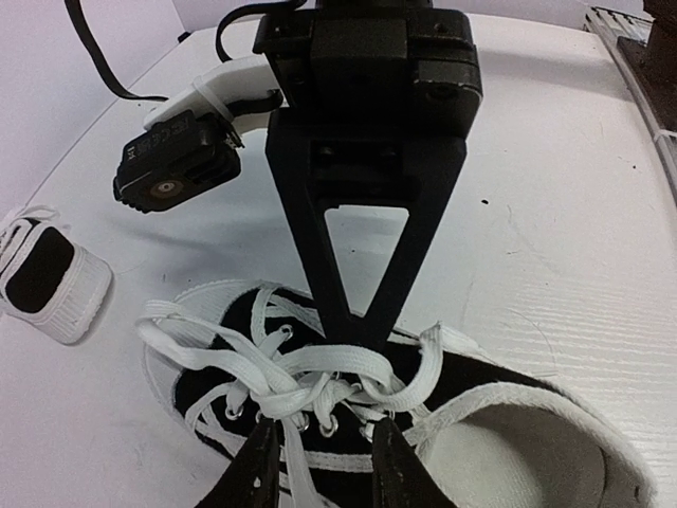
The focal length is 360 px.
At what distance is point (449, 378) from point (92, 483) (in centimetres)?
22.6

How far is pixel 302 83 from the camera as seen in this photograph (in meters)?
0.105

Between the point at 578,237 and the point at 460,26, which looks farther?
the point at 578,237

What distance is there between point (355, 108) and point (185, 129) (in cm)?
6.7

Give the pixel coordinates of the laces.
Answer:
[317, 386]

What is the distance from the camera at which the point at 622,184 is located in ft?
0.697

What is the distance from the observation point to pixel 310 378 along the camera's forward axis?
116mm

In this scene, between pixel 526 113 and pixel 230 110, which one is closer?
pixel 230 110

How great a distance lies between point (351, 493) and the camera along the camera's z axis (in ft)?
0.335

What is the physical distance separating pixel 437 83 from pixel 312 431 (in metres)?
0.115

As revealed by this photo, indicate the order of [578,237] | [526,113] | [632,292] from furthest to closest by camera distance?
1. [526,113]
2. [578,237]
3. [632,292]

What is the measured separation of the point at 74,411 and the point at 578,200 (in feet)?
1.277

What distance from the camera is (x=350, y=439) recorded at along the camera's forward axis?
0.359 feet

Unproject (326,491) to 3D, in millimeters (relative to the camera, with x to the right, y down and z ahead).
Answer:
(-1, 84, 104)

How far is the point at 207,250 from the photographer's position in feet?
0.827

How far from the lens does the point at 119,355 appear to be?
0.703 ft

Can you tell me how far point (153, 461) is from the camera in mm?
168

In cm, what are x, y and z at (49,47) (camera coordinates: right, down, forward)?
(-42.5, -30.3, 37.1)
